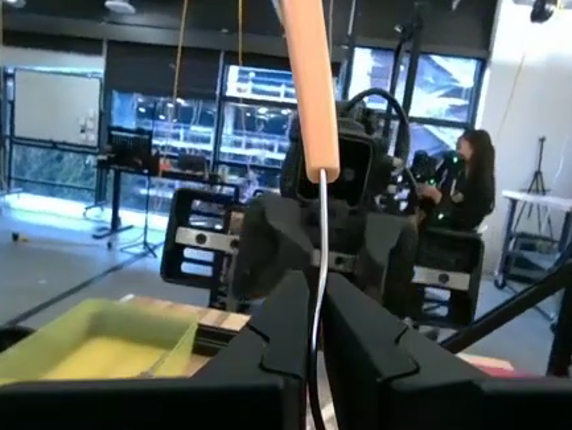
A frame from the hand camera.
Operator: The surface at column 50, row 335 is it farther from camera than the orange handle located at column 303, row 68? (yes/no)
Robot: Yes.
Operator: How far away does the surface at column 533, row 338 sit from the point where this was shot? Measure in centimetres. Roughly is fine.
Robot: 306
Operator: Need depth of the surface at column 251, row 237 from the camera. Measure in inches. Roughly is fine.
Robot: 9
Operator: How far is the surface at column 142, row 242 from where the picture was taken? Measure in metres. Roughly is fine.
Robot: 4.25
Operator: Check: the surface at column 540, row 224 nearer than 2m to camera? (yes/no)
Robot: No.
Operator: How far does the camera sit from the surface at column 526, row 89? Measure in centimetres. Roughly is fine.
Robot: 406
